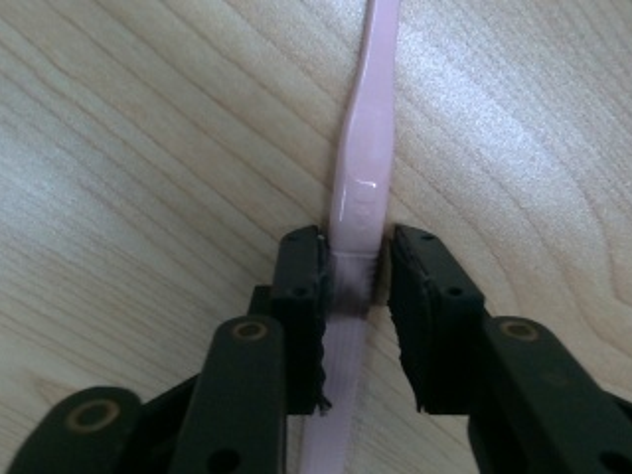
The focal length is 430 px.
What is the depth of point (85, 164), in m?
0.102
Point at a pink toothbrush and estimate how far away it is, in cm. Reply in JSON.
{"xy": [364, 153], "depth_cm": 8.8}
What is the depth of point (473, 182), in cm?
10.5
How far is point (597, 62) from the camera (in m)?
0.097
